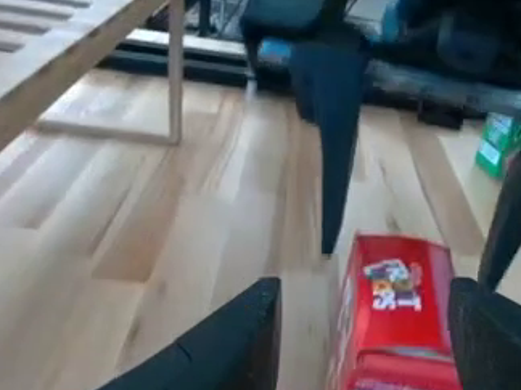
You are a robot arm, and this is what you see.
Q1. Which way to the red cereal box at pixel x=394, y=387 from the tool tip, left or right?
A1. right

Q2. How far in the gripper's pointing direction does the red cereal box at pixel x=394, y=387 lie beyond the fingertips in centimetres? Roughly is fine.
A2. 4

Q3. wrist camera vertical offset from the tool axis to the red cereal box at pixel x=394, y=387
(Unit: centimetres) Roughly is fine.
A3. 6 down

